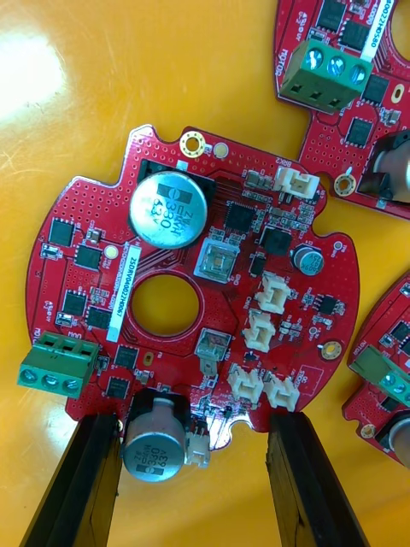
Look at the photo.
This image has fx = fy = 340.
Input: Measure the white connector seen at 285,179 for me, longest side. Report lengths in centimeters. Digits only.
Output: 1.0
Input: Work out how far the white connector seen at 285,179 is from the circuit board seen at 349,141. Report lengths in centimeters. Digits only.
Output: 2.6
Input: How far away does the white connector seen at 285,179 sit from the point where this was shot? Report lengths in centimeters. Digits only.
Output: 7.8
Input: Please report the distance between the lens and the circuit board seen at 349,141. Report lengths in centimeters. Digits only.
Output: 8.8
